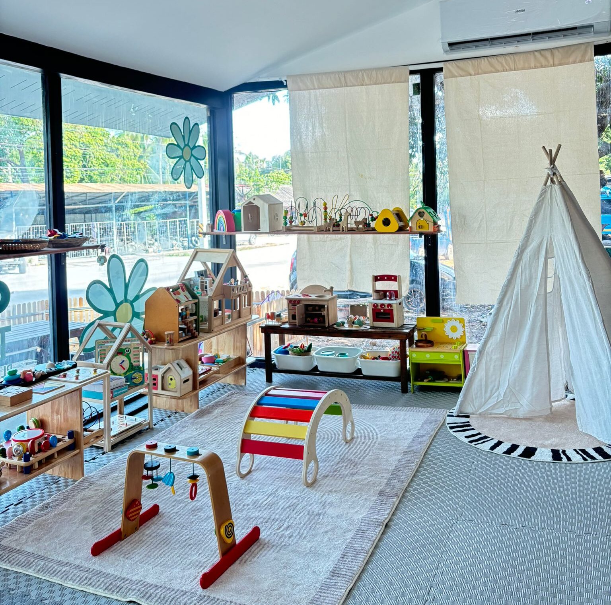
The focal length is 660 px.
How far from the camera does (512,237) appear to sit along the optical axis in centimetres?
451

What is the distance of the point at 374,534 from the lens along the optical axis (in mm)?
2670

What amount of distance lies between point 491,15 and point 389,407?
7.89 feet

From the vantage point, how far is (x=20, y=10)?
3.12m

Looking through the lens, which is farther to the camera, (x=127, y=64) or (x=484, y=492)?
(x=127, y=64)

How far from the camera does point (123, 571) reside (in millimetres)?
2457

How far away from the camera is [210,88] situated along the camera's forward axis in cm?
506

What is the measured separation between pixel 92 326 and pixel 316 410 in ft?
5.40

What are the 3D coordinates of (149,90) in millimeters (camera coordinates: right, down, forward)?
(-1037, -1406, 4391)

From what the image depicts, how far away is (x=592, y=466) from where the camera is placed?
127 inches

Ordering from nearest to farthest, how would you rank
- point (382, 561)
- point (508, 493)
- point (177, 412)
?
point (382, 561)
point (508, 493)
point (177, 412)

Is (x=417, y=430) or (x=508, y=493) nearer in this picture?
(x=508, y=493)

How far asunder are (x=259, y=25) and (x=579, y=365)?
272cm

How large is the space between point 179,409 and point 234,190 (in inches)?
75.5

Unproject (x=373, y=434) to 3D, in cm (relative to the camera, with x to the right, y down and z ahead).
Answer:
(39, 76, 378)

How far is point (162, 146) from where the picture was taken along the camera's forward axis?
4.66 m

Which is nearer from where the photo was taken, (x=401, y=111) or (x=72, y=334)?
(x=72, y=334)

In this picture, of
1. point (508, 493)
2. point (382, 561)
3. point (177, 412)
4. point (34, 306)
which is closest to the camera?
point (382, 561)

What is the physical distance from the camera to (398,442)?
365 cm

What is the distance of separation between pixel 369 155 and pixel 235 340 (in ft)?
5.44

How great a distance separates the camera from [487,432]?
12.1 feet

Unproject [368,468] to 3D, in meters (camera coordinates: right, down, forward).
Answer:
(0.31, 0.84, 3.32)

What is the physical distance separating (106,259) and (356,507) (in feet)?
7.46
